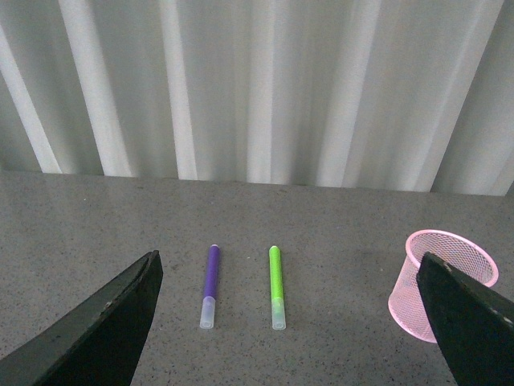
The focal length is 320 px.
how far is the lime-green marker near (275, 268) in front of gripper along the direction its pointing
0.257 metres
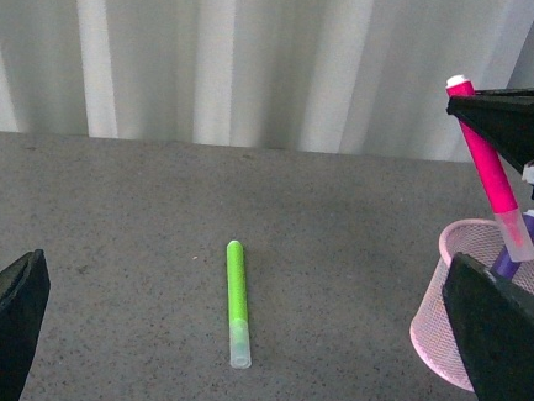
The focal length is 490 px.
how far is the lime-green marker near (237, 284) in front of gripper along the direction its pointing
0.249 metres
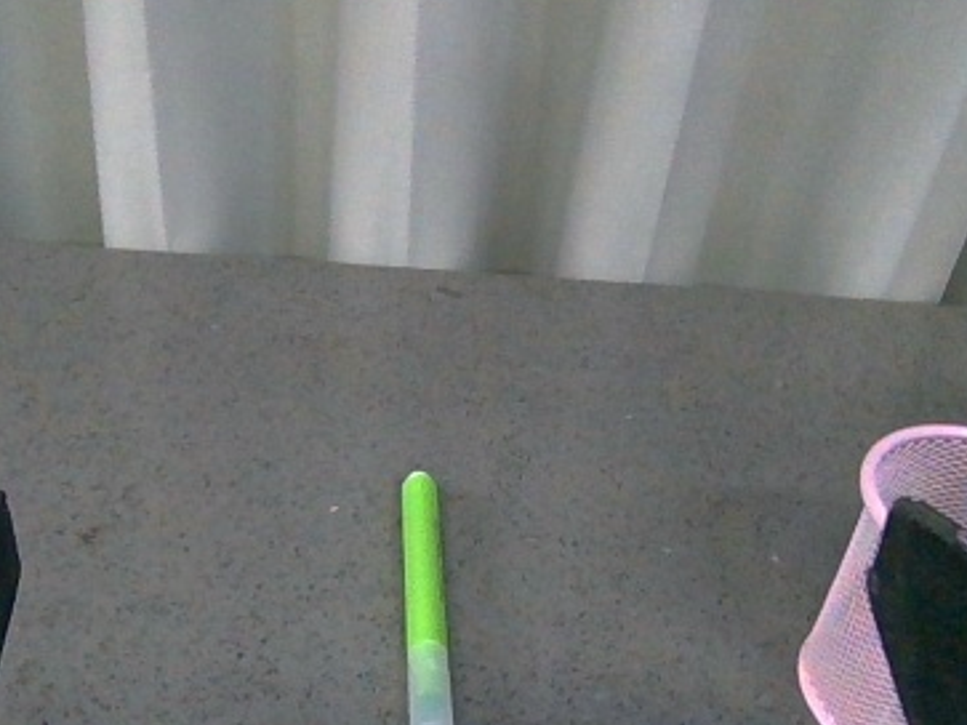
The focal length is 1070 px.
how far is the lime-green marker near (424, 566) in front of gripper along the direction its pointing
0.248 metres
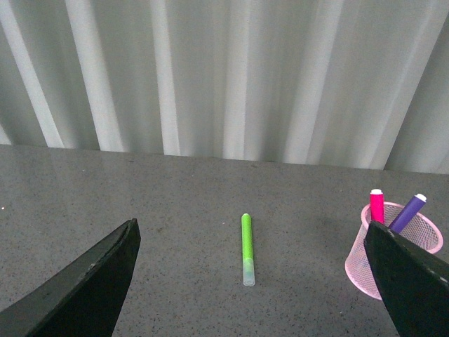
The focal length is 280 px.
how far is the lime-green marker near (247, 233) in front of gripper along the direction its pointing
0.261 metres
